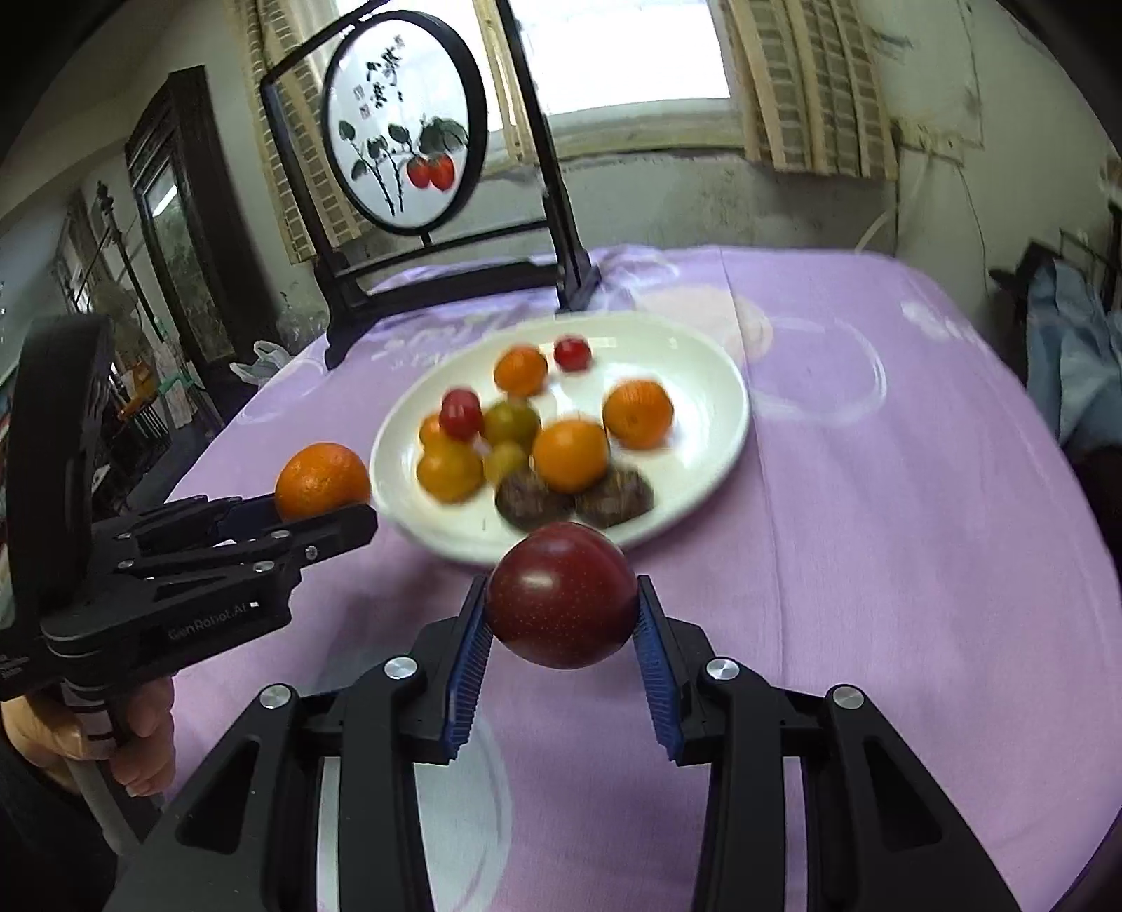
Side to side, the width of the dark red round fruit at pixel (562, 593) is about 4 centimetres.
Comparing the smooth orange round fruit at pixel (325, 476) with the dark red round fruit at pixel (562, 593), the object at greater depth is the smooth orange round fruit.
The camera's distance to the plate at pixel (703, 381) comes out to 29 centimetres.
